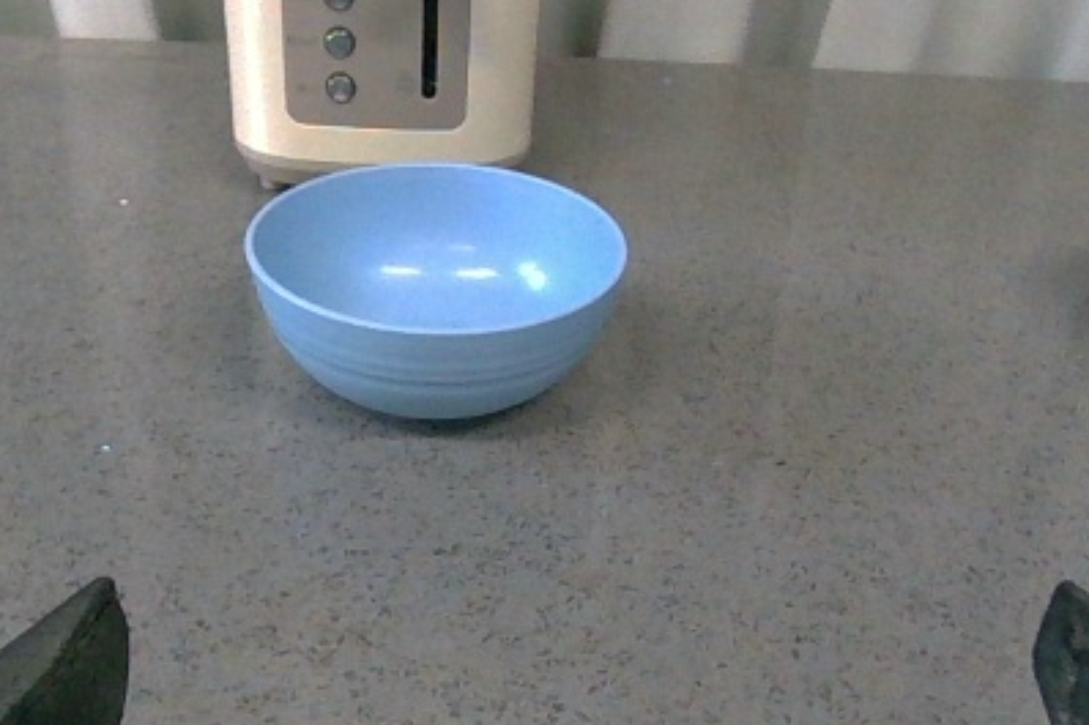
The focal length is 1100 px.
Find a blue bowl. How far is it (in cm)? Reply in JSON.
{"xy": [430, 291], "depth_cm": 44.5}
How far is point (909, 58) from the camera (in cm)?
78.9
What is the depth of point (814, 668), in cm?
29.4
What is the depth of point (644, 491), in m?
0.36
